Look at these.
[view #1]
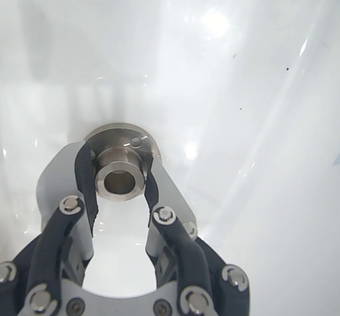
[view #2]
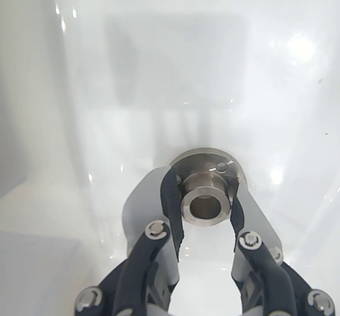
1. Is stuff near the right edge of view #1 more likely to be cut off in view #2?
Yes
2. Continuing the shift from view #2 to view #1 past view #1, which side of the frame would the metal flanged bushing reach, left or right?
Left
